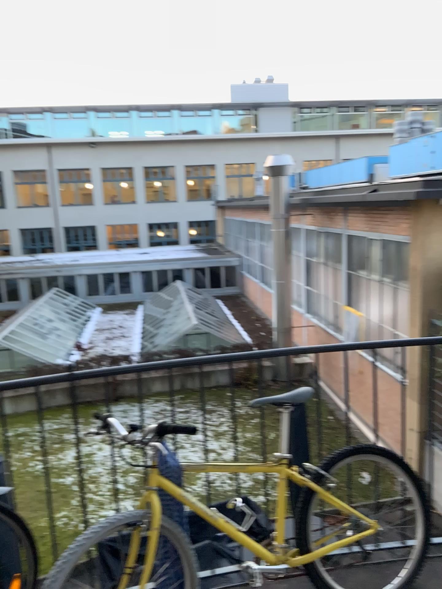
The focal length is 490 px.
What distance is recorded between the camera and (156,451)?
1792 millimetres

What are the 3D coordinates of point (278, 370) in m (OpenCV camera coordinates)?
(0.25, 0.35, 2.11)

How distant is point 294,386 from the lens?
2113 mm

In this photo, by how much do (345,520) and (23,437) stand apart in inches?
51.8

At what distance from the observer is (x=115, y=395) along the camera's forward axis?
1944mm

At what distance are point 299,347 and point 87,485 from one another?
1029 mm

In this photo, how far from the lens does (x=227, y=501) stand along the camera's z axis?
190 centimetres

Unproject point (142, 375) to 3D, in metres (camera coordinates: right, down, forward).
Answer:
(-0.31, 0.35, 1.96)

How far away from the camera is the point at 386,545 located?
84.4 inches

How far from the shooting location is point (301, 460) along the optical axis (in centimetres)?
204

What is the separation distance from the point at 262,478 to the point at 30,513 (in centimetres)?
91

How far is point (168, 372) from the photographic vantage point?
1.99 metres

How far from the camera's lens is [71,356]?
194 centimetres

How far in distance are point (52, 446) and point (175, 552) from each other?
0.62 metres

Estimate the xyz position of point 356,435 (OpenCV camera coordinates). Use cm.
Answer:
(60, 64, 215)

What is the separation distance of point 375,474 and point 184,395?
909mm

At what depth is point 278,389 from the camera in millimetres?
2100
